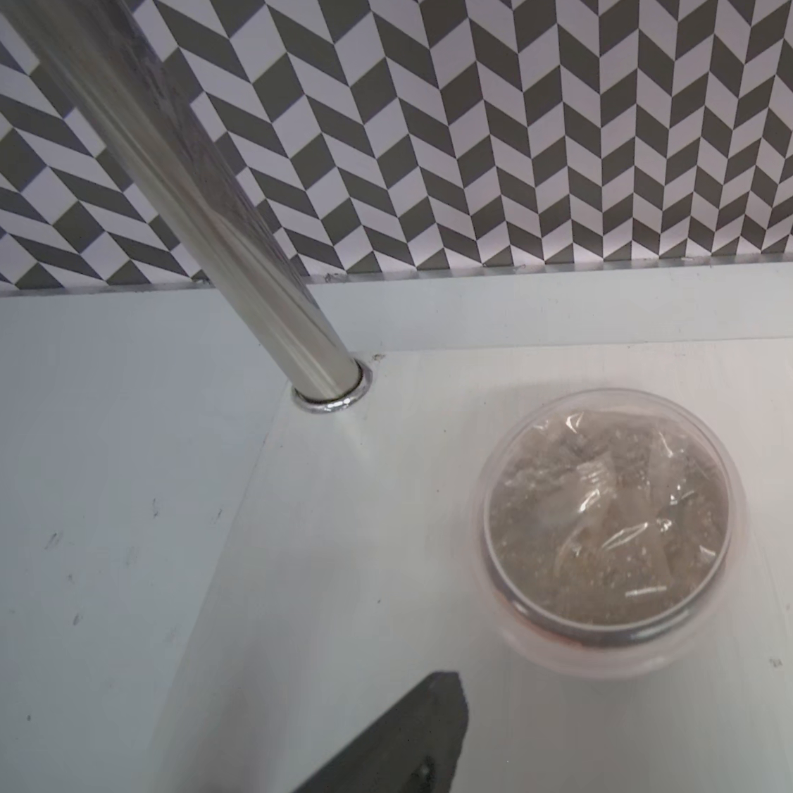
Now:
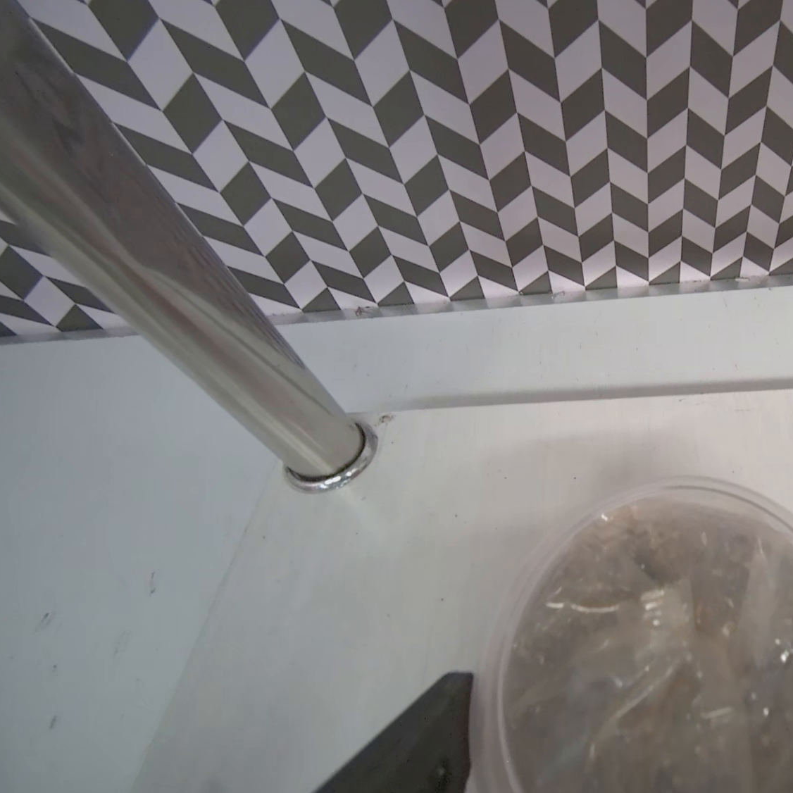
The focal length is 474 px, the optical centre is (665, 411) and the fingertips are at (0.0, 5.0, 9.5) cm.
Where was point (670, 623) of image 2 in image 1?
[603, 480]
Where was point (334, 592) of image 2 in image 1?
[346, 486]
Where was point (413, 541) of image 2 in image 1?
[408, 448]
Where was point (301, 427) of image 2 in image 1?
[313, 357]
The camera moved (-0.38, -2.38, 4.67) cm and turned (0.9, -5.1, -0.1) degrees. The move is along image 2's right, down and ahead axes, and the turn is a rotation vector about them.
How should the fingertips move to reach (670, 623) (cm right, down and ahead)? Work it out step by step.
In image 1: (603, 480)
Lens distortion: small
With the camera's turn undone = (603, 480) rotated by (-0.9, 5.1, 0.1) degrees = (645, 487)
Disparity in y = 487 − 623 = -136 px
Pixels from centre = 487 − 411 = 76 px
Depth = (focal length × move down − pixels from centre × move ahead) / disparity = (474 × (-2.38) − 76 × 4.67) / (-136) = (-1128.12 − 354.92) / (-136) = -1483.04 / (-136) = 10.9 cm
Right of the camera ≈ 0.1 cm
Down from the camera ≈ 4.5 cm
From the fingertips = (right, down, depth) − fingertips = (0.1, 4.5, 10.9) − (0.0, 5.0, 9.5) = (0.1, -0.5, 1.4) cm
If I closed now, would that point be between the fingertips? maybe
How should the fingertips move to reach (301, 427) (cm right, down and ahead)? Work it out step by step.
In image 1: (313, 357)
Lens distortion: small
With the camera's turn undone = (313, 357) rotated by (-0.9, 5.1, 0.1) degrees = (375, 367)
Disparity in x = 375 − 301 = 74 px
Pixels from centre = 375 − 665 = -290 px
Depth = (focal length × move right − pixels from centre × move ahead) / disparity = (474 × (-0.38) − (-290) × 4.67) / 74 = (-180.12 − (-1354.3)) / 74 = 1174.18 / 74 = 15.9 cm
Right of the camera ≈ -12.4 cm
Down from the camera ≈ 0.5 cm
From the fingertips = (right, down, depth) − fingertips = (-12.4, 0.5, 15.9) − (0.0, 5.0, 9.5) = (-12.4, -4.5, 6.4) cm
If I closed now, would that point be between the fingertips? no
